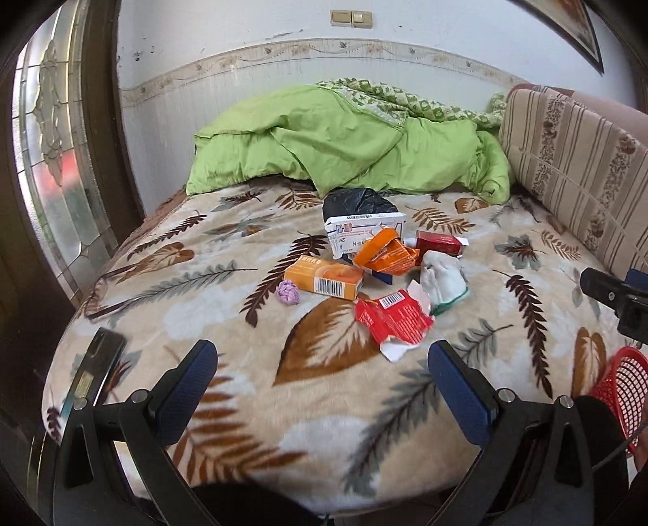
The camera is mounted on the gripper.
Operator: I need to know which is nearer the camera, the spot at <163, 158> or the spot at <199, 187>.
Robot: The spot at <199, 187>
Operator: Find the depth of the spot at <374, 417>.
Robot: 7.5 inches
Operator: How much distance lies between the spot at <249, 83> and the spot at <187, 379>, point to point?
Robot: 41.7 inches
